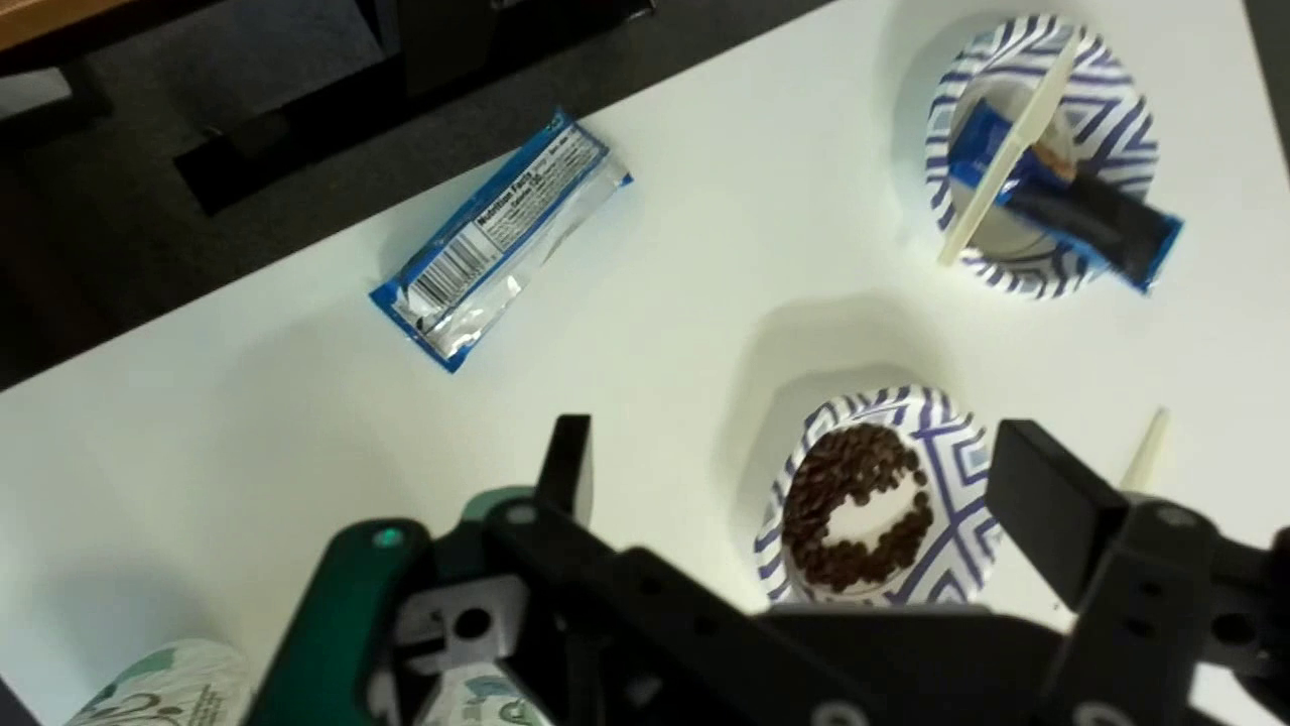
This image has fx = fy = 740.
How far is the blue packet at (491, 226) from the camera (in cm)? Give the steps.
Physical size ~ 4.3 cm
Endpoints: (466, 202), (538, 270)
Size in the image = sqrt((538 - 466)**2 + (270 - 202)**2) = 99 px
Depth = focal length * physical size / size in the image = 740 * 4.3 / 99 = 32.1 cm
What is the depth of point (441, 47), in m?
0.720
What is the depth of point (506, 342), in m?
0.356
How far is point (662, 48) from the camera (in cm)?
107.2
